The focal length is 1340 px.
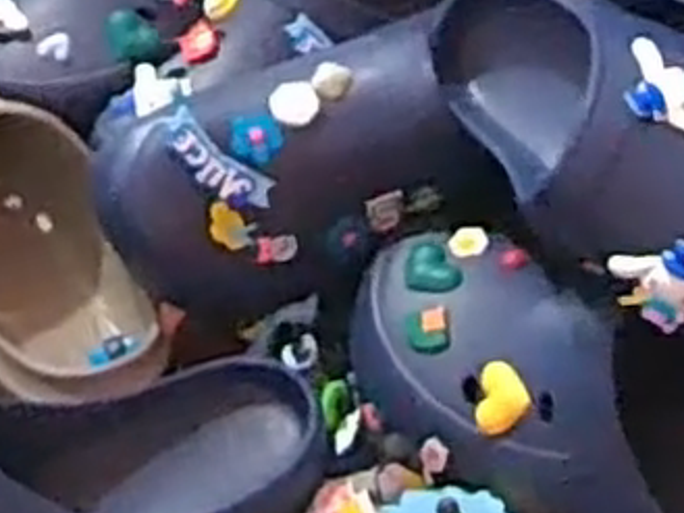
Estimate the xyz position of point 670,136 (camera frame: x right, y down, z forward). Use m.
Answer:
(0.136, -0.050, 0.547)

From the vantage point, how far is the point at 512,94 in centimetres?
67.5

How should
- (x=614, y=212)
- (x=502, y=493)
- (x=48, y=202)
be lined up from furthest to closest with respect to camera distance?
(x=48, y=202)
(x=502, y=493)
(x=614, y=212)

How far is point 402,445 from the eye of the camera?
2.115 ft

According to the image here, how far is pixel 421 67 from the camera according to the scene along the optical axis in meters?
0.682

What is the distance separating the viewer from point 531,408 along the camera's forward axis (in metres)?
0.618

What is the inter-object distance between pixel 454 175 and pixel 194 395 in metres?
0.173

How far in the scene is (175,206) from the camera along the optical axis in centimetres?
65.6

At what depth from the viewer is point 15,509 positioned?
0.578m

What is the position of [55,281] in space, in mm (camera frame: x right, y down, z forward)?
(-150, 13, 723)

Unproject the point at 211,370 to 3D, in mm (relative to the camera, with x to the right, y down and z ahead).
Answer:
(-64, 56, 675)

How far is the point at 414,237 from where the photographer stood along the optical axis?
0.689 m

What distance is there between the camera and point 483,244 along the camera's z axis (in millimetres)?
679

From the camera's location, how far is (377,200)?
692mm

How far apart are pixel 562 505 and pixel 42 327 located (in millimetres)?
281

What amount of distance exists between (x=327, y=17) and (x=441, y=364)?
227 mm

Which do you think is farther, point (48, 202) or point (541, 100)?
point (48, 202)

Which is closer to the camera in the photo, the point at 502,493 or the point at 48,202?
the point at 502,493

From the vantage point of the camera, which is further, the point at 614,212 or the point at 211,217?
the point at 211,217

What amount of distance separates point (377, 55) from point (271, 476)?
0.712ft

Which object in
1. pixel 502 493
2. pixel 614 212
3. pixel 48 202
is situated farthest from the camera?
pixel 48 202

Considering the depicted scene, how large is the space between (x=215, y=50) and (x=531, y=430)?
0.296 m

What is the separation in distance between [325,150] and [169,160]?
0.257 feet
